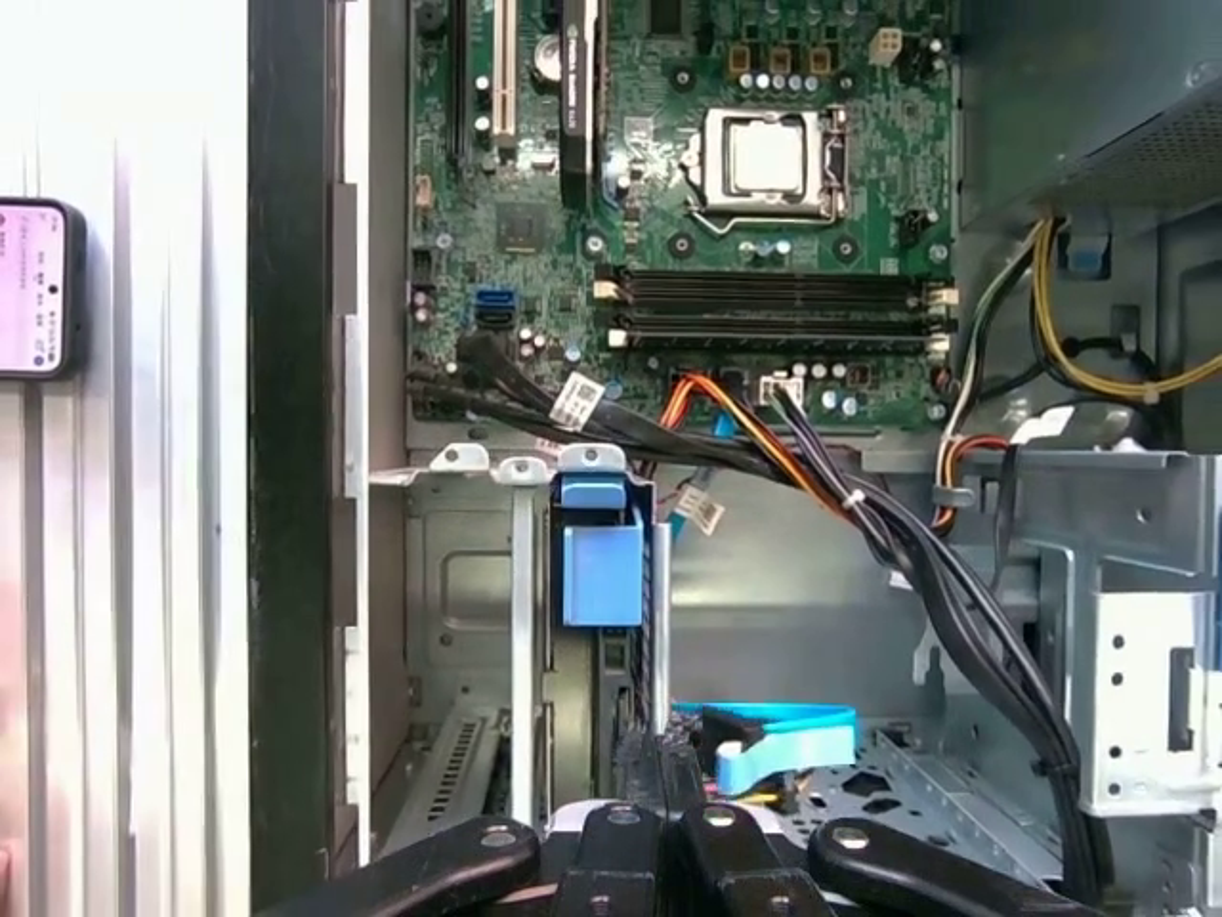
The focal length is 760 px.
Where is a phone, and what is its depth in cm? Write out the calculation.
Pixel: (41, 230)
Opposite edges: (42, 199), (42, 379)
Size in the image = 379 - 199 = 180 px
Real size ≈ 7.9 cm
Depth = focal length * real size / size in the image = 760 * 7.9 / 180 = 33.4 cm
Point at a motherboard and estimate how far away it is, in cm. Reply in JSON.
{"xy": [663, 190], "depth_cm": 33.8}
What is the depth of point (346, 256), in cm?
18.2
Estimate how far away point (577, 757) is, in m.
0.205
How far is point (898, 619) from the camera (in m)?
0.366
